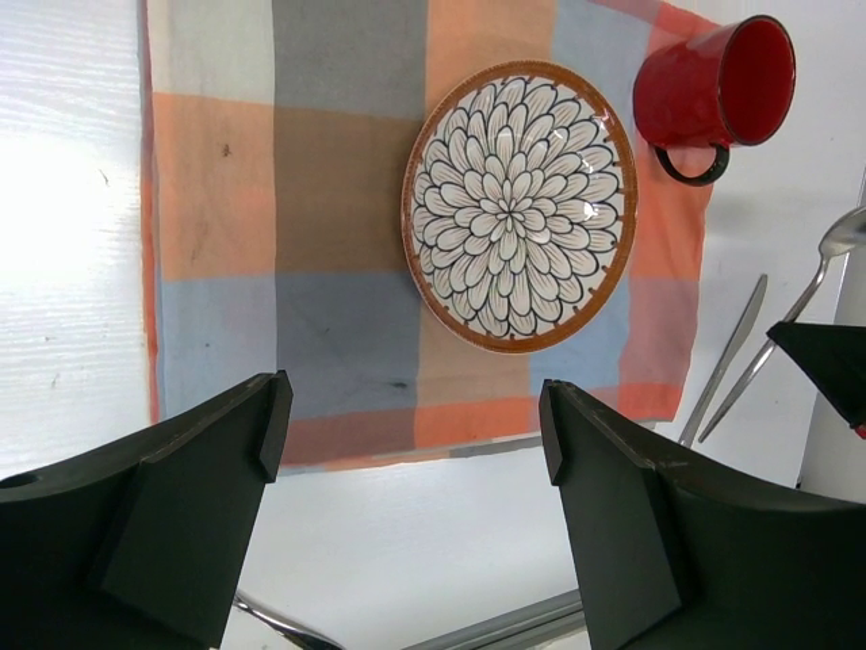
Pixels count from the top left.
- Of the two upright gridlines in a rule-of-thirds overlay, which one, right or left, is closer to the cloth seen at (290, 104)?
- Left.
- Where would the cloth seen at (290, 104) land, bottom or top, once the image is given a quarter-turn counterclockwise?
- Bottom.
